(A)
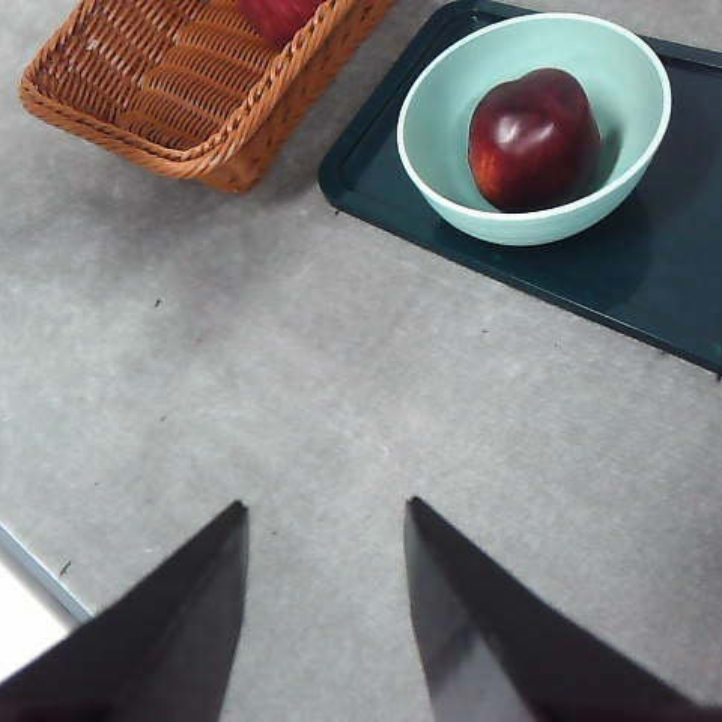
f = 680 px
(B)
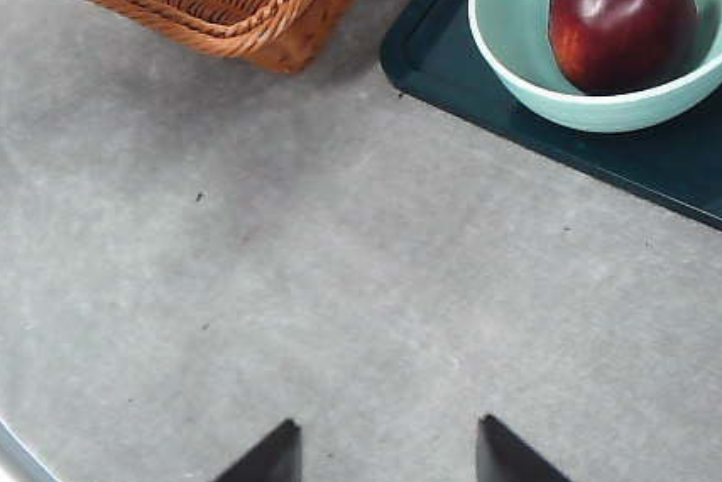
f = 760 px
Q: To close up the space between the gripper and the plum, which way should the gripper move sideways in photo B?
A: right
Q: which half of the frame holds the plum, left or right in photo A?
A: right
